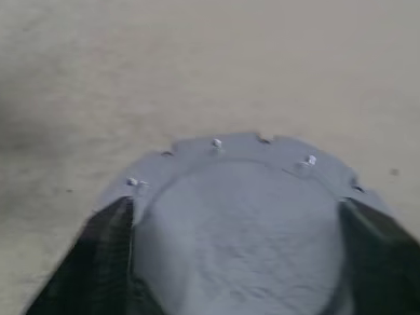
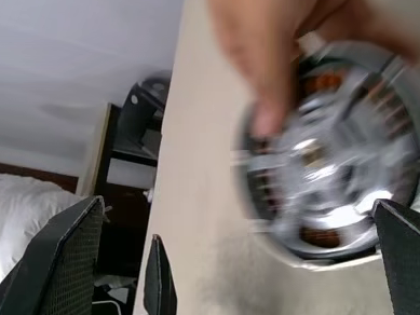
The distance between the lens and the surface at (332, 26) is nineteen centimetres.
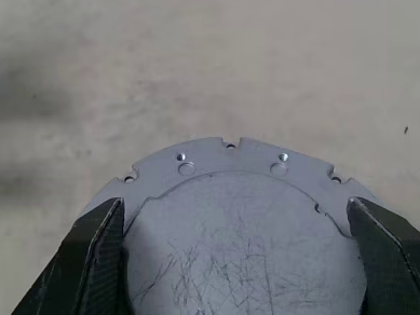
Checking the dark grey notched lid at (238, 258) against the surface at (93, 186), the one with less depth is the dark grey notched lid at (238, 258).
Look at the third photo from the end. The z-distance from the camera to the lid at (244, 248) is ten centimetres.
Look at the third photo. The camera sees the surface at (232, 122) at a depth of seventeen centimetres.
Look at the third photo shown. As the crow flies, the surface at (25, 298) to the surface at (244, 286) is four centimetres.
